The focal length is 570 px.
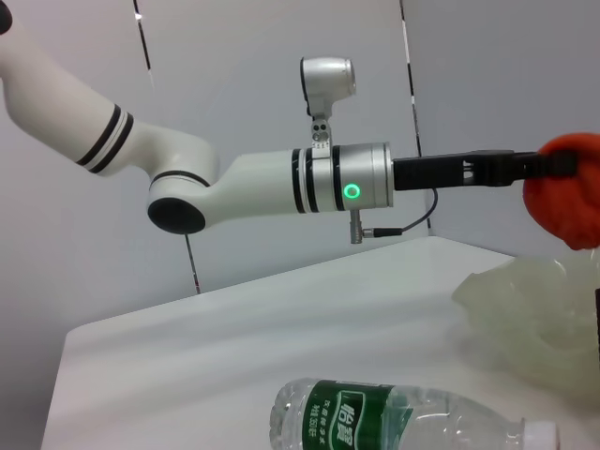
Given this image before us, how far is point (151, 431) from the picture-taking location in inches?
19.07

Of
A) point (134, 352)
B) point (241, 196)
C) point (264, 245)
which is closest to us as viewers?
point (241, 196)

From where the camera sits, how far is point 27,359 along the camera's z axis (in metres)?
0.837

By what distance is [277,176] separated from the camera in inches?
18.82

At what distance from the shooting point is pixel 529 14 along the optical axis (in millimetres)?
659

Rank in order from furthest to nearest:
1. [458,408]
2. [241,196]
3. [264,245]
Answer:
1. [264,245]
2. [241,196]
3. [458,408]

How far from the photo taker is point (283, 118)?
88.2cm

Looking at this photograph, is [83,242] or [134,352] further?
[83,242]

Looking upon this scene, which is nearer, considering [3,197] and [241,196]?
[241,196]

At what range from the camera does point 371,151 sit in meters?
0.470

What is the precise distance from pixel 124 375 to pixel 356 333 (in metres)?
0.253

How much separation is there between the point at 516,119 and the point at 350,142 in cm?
27.5

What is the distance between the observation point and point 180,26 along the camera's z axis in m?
0.819

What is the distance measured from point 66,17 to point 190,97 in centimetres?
19.3

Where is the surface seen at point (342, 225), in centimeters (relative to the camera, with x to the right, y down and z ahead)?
(6.0, -0.2, 94.0)

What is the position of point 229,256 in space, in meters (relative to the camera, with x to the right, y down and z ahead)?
(-0.123, 0.047, 0.902)

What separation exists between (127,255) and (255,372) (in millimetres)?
381

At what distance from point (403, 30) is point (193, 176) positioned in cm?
53.5

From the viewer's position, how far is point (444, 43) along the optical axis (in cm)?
81.7

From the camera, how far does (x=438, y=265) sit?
805mm

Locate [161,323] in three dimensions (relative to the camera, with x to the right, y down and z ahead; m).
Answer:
(-0.192, 0.129, 0.758)

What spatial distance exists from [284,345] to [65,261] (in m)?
0.399

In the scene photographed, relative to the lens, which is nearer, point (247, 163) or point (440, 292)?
point (247, 163)
